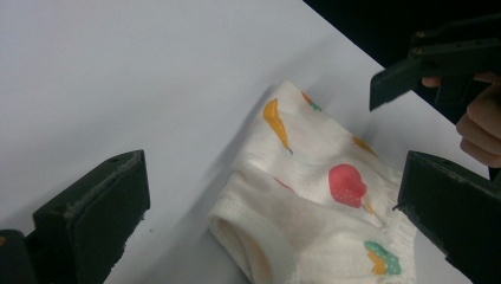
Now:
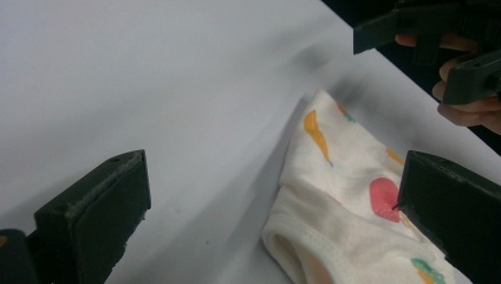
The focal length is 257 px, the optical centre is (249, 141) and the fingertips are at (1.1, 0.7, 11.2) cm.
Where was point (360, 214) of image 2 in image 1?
[317, 200]
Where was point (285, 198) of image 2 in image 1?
[233, 183]
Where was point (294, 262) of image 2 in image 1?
[239, 246]
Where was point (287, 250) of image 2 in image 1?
[232, 234]
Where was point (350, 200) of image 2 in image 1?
[308, 186]
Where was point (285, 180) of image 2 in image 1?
[235, 165]
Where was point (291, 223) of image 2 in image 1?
[234, 207]
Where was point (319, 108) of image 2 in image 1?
[282, 97]
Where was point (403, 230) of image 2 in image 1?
[363, 215]
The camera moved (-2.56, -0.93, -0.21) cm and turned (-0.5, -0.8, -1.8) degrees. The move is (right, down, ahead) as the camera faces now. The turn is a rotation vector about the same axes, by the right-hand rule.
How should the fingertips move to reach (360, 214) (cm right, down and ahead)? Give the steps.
Match in image 1: (317, 200)
Lens distortion: small
Without the rotation = (317, 200) rotated by (0.5, 0.8, 1.8) degrees = (319, 200)
Disparity in x = 319 - 360 = -41 px
Pixels from centre = 319 - 249 = 70 px
Depth = (focal length · move right - pixels from centre · move ahead) / disparity = (257 · (-2.56) - 70 · (-0.21)) / (-41) = (-657.92 - (-14.7)) / (-41) = -643.22 / (-41) = 15.7 cm
Right of the camera = (x - centre x) · depth / focal length = (360 - 249) · 15.7 / 257 = 6.8 cm
Down from the camera = (y - centre y) · depth / focal length = (214 - 141) · 15.7 / 257 = 4.5 cm
Offset = (right, down, depth) - fingertips = (6.8, 4.5, 15.7) - (1.1, 0.7, 11.2) = (5.7, 3.8, 4.5) cm
Would the fingertips close on that exact spot? no
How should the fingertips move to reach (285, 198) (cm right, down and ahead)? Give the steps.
Match in image 1: (233, 183)
Lens distortion: small
Without the rotation = (233, 183) rotated by (0.5, 0.8, 1.8) degrees = (235, 180)
Disparity in x = 235 - 285 = -50 px
Pixels from centre = 235 - 249 = -14 px
Depth = (focal length · move right - pixels from centre · move ahead) / disparity = (257 · (-2.56) - (-14) · (-0.21)) / (-50) = (-657.92 - 2.94) / (-50) = -660.86 / (-50) = 13.2 cm
Right of the camera = (x - centre x) · depth / focal length = (285 - 249) · 13.2 / 257 = 1.8 cm
Down from the camera = (y - centre y) · depth / focal length = (198 - 141) · 13.2 / 257 = 2.9 cm
Offset = (right, down, depth) - fingertips = (1.8, 2.9, 13.2) - (1.1, 0.7, 11.2) = (0.7, 2.2, 2.0) cm
Would the fingertips close on that exact spot? no
